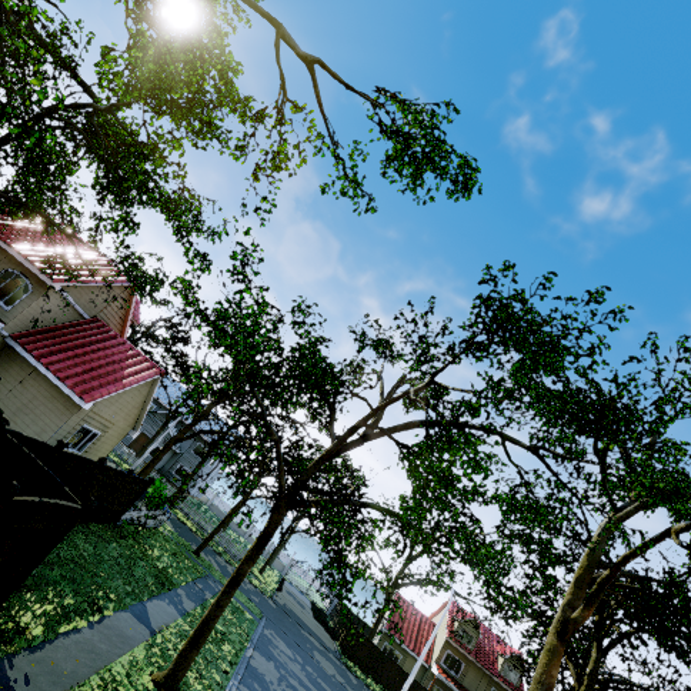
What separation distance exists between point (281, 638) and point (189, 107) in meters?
29.1

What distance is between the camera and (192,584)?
23471 millimetres

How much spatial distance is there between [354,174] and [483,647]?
48.2 m

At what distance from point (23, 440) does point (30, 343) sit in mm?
11603

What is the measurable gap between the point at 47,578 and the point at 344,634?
39.3m

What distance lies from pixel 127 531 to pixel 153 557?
1.76 m

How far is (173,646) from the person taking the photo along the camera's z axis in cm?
1516

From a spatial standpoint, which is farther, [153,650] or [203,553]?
[203,553]

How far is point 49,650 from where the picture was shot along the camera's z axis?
33.2 feet

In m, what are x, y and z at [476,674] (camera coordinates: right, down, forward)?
(12.33, 30.81, 45.50)

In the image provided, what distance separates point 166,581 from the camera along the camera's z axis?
20621 millimetres

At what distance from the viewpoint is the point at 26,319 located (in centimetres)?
2141

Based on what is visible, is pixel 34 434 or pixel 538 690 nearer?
pixel 34 434

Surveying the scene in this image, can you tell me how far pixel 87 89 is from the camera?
17778 millimetres

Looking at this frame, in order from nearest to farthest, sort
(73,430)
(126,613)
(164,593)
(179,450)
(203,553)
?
(126,613) → (164,593) → (73,430) → (203,553) → (179,450)

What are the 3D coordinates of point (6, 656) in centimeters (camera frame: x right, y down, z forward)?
(-637, 578, 897)

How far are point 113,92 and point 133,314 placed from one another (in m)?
14.8

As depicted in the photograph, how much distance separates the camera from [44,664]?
9.61 metres

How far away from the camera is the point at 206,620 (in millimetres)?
12907

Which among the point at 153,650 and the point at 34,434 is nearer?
the point at 153,650

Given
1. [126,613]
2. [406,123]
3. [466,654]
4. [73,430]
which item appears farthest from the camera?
[466,654]

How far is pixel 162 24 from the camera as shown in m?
15.5

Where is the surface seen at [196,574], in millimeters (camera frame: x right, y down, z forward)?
(-8158, 12381, 25848)
